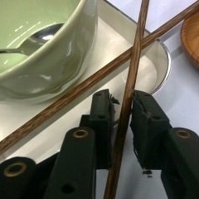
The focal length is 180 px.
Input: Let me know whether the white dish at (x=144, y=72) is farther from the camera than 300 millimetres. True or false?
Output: False.
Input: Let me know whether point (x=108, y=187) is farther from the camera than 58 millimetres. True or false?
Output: True.
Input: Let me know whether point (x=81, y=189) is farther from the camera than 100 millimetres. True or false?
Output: False.
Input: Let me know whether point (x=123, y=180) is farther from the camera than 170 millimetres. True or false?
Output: False.
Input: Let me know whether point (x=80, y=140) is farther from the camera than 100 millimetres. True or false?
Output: False.
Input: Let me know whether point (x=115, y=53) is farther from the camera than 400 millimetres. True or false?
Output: False.
